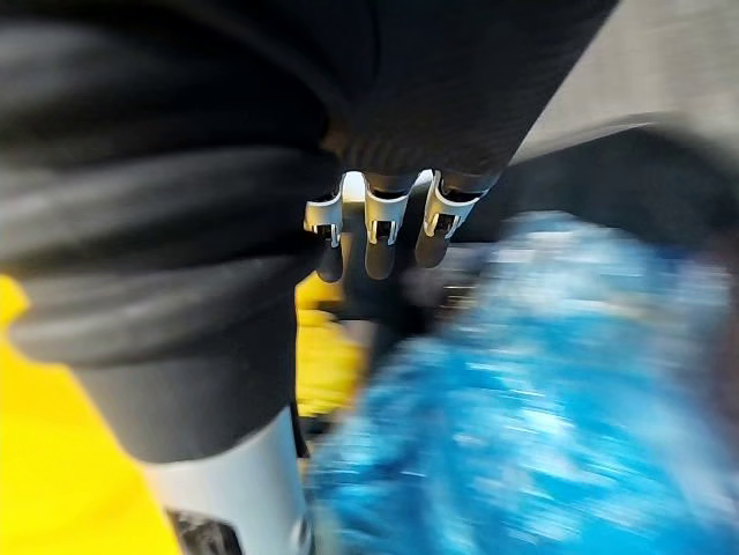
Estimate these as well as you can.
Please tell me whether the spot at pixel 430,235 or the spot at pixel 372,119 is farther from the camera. That's the spot at pixel 430,235.
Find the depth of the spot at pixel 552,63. Depth: 5.6 cm.
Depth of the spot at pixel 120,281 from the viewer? Roughly 4.8 cm from the viewpoint.
